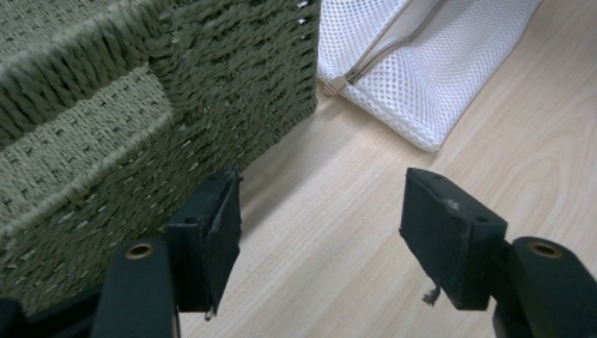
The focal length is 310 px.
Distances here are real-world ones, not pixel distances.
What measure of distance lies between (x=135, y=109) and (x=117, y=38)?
0.145 metres

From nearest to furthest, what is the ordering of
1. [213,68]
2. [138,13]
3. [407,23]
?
1. [138,13]
2. [213,68]
3. [407,23]

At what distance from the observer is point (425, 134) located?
19.7 cm

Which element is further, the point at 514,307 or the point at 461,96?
the point at 461,96

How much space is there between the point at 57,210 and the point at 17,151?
131mm

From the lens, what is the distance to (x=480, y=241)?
0.069 m

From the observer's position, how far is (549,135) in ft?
0.698

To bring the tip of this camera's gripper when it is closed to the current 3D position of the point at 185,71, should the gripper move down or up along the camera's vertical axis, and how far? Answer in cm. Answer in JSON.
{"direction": "up", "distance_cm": 4.3}

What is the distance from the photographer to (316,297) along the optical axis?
16.2cm

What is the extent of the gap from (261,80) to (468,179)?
144 mm

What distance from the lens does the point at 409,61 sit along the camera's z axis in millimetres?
223

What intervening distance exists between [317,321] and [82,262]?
114 mm

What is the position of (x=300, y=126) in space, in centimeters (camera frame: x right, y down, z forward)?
(0.1, -3.0, 21.3)

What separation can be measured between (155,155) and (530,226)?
0.690 ft

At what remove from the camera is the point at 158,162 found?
131mm

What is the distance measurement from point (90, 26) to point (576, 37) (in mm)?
352

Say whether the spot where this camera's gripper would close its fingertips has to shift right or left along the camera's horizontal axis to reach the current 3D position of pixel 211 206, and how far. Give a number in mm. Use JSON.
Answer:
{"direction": "left", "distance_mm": 32}

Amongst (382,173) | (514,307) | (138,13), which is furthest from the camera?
(382,173)

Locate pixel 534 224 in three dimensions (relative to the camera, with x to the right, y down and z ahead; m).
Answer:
(0.142, 0.033, 0.182)

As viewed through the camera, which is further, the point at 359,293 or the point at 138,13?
the point at 359,293

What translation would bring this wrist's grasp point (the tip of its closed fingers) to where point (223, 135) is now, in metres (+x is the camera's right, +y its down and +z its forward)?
(-0.048, -0.024, 0.041)

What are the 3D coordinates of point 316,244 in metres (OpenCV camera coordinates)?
(0.010, 0.043, 0.175)

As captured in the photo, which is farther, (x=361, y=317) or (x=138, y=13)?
(x=361, y=317)

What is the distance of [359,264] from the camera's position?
0.170 meters

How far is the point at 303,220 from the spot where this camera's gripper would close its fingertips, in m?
0.072

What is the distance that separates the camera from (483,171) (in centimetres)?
19.9

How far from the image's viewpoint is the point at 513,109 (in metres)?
0.223
